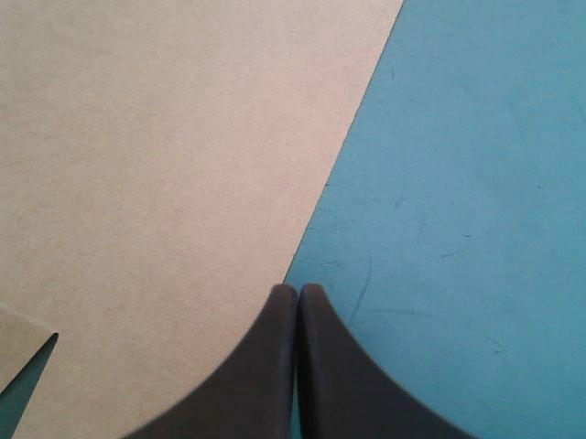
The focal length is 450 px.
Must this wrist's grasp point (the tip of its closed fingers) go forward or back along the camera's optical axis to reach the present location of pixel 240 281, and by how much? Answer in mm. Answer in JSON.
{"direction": "forward", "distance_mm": 129}

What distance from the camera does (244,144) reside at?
268mm

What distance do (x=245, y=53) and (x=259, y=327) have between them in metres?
0.221

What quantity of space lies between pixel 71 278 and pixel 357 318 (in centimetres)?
15.8

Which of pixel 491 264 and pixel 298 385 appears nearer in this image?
pixel 298 385

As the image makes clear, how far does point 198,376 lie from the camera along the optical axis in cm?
24.1

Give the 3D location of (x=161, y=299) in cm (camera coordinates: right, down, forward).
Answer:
(-7.1, 5.5, 24.8)

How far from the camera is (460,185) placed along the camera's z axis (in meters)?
0.266

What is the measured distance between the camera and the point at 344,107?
0.274 m

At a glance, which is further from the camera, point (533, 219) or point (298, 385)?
point (533, 219)

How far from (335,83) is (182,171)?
106mm

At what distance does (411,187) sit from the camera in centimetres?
26.6

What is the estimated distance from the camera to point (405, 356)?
24.7 centimetres

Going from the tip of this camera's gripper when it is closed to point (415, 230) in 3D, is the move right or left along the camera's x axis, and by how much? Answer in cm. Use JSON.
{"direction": "right", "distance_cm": 7.0}

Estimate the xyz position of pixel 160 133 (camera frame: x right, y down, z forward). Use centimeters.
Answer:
(-7.7, -3.8, 26.8)

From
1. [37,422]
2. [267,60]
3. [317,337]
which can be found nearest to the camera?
[317,337]

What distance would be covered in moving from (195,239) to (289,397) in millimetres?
191

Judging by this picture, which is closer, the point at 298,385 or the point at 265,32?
the point at 298,385

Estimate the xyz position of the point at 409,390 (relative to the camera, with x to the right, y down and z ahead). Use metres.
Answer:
(0.063, 0.103, 0.243)

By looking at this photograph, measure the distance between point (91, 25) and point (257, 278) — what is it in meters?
0.186

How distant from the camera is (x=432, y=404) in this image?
0.794 ft

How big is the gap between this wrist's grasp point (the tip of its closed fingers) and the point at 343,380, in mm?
47

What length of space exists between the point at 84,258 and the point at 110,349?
0.169 feet

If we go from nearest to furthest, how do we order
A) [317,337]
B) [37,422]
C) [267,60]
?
[317,337], [37,422], [267,60]

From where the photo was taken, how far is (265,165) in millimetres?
266

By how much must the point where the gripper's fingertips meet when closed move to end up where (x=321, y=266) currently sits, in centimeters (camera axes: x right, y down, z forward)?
(1.6, 0.7, 13.4)

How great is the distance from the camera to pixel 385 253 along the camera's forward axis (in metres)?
0.258
